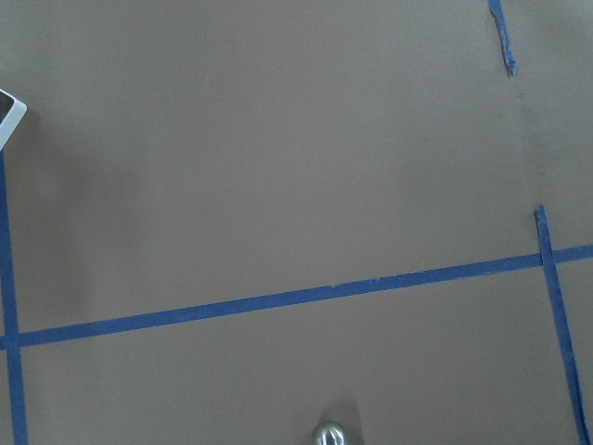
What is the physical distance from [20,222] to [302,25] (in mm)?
261

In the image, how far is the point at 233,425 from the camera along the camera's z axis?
30.7cm

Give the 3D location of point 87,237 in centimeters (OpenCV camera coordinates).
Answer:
(-15.4, 0.9, 31.8)

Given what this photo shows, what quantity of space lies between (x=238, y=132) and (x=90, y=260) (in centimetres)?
14.5

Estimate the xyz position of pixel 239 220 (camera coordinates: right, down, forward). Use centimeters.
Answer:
(-4.3, -0.4, 32.4)

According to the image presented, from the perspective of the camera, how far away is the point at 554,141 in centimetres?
34.0

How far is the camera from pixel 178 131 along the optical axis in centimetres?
32.9

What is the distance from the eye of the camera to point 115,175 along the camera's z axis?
324mm

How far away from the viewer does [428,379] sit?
1.037 ft

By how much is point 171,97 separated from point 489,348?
30.6 cm

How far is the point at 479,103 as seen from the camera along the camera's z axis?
1.118 feet

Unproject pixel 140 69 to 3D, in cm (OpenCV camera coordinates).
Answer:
(-12.1, -12.0, 33.3)

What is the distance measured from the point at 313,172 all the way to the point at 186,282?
0.125 meters

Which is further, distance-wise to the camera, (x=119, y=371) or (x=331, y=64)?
(x=331, y=64)

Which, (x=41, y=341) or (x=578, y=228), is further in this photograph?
(x=578, y=228)

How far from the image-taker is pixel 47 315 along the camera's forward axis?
1.019 feet

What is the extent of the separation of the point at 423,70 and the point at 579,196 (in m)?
0.156

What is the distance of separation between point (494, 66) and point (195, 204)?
0.261 metres

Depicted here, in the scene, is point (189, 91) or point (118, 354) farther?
point (189, 91)

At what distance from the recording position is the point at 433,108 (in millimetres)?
339

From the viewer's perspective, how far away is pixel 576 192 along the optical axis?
1.102 feet
